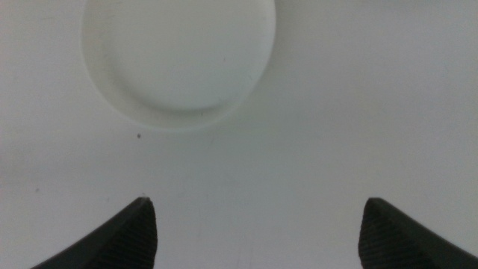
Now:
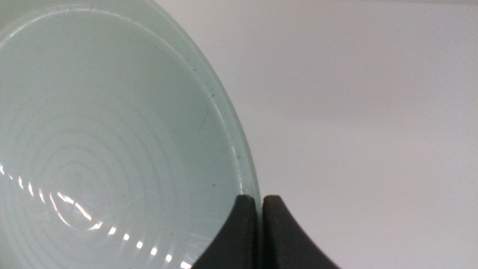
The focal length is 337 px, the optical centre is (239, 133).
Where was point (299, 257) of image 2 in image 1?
on the gripper
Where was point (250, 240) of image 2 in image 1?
on the gripper
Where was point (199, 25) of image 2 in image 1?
out of view
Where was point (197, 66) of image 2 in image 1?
out of view
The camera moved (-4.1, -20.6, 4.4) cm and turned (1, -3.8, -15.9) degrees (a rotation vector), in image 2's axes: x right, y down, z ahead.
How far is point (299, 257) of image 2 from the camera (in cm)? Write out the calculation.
In image 1: it moves with the camera, so can't triangulate
Depth: about 7.8 cm
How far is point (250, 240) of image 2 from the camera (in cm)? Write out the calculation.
In image 1: it moves with the camera, so can't triangulate
Depth: about 8.7 cm
